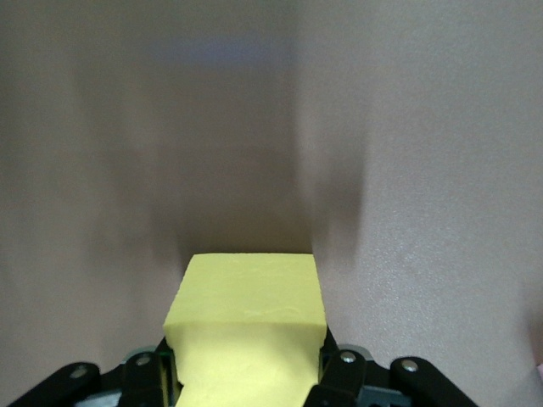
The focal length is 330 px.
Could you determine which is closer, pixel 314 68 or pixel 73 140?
pixel 314 68

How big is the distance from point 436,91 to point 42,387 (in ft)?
0.61

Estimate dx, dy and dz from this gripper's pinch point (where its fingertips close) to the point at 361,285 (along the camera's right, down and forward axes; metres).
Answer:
(0.057, -0.017, 0.009)

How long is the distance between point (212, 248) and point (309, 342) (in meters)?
0.08

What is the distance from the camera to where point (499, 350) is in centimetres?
17.0

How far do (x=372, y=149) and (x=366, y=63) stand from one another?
40 millimetres

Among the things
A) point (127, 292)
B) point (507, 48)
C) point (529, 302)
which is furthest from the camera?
point (127, 292)

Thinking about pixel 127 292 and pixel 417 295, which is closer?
pixel 417 295

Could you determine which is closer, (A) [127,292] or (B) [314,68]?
(B) [314,68]

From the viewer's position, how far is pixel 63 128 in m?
0.18

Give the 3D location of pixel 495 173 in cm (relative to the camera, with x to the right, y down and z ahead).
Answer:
(10.4, -1.5, 15.2)

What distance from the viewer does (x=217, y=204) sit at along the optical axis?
6.86 inches

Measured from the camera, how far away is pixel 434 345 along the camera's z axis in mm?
175

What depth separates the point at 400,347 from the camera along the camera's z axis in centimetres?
17.7

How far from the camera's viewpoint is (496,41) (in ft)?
0.46

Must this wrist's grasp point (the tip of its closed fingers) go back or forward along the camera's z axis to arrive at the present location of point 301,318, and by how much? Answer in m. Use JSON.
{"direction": "back", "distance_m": 0.046}

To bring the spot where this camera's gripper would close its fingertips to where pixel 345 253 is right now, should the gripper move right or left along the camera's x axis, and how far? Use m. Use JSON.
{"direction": "right", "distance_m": 0.048}

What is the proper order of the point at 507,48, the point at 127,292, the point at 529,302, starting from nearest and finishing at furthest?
the point at 507,48
the point at 529,302
the point at 127,292

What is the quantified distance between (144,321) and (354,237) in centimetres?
13.3

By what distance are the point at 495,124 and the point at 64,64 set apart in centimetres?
21.4

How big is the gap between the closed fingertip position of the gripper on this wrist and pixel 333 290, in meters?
0.05

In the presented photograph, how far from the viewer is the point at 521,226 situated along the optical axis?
15.6 cm

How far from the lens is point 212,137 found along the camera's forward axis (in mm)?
167

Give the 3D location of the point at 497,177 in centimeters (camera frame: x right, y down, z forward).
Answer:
(10.5, -1.3, 15.3)

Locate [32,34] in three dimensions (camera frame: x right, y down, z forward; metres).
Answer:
(-0.125, -0.088, 0.169)

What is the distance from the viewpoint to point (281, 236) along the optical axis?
0.568 feet

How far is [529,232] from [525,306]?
0.04 meters
